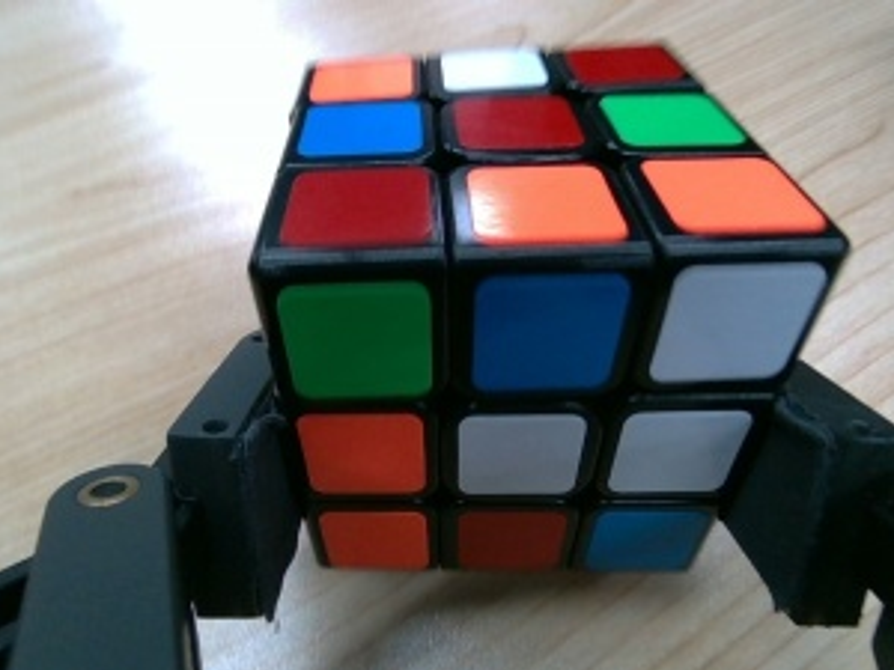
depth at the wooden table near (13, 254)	156 millimeters
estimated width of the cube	55 millimeters
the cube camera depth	63 millimeters
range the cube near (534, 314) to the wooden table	148 millimeters
